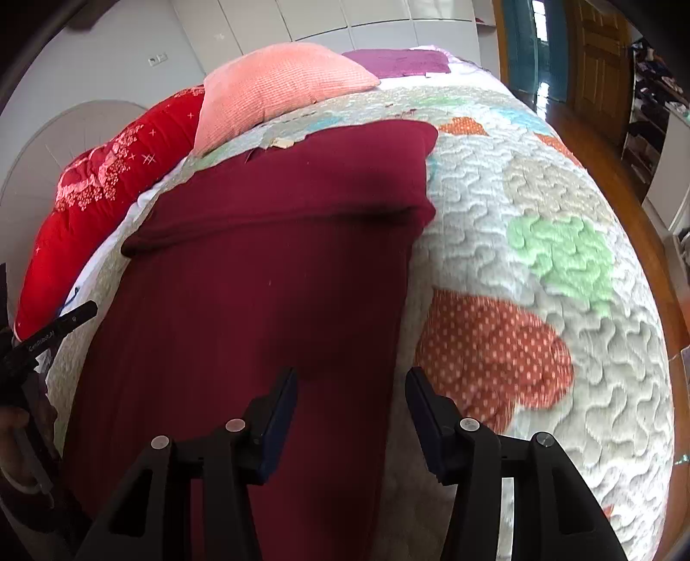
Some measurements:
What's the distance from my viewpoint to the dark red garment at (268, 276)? 18.3 cm from the camera.
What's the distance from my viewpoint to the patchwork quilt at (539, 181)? 17.7 cm from the camera.
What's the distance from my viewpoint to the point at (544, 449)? 5.1 cm from the camera.
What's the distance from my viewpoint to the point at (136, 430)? 13.3 cm from the camera.
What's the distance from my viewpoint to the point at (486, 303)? 13.8 cm from the camera.
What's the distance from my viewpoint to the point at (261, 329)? 16.0 cm from the camera.
